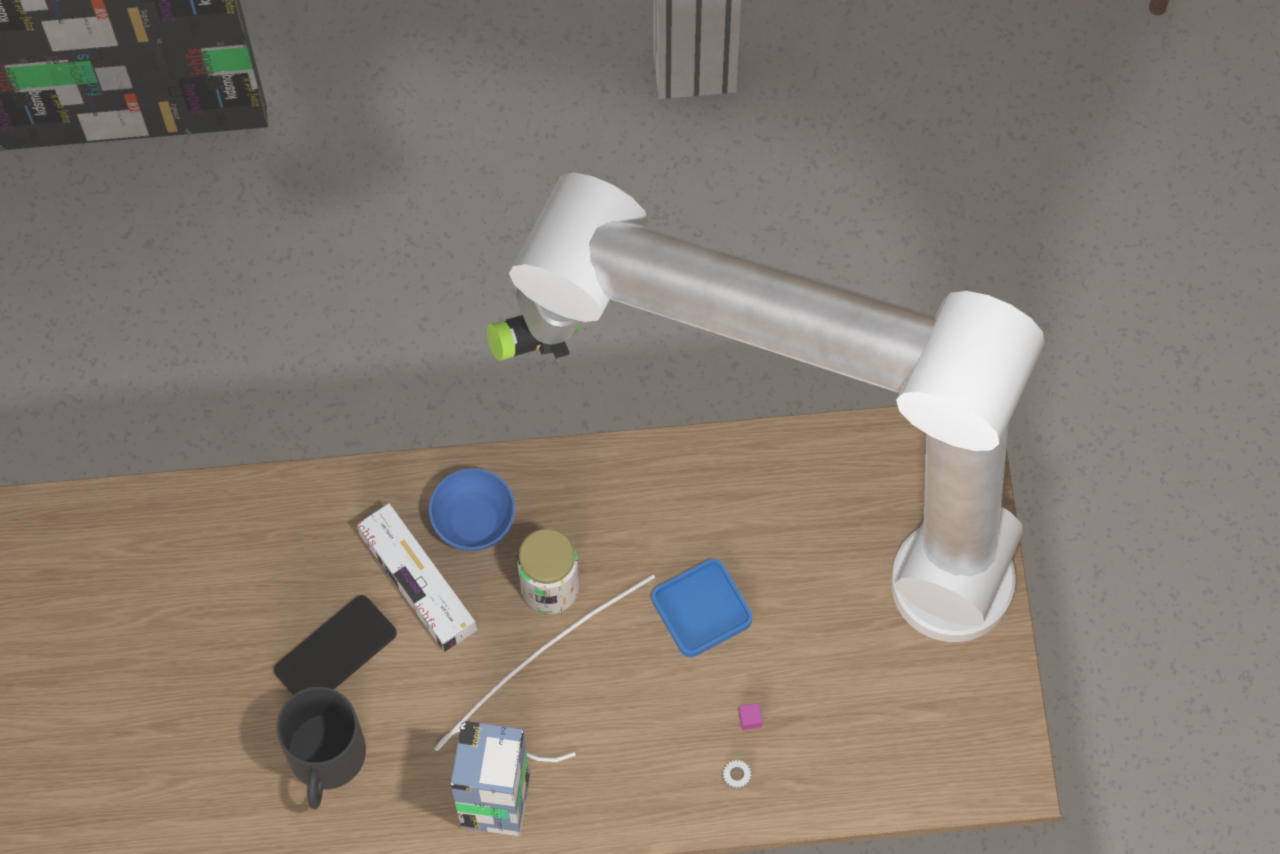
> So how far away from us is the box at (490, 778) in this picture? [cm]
329cm
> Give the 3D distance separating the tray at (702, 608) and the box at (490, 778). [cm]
40cm
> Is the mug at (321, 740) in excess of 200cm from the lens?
yes
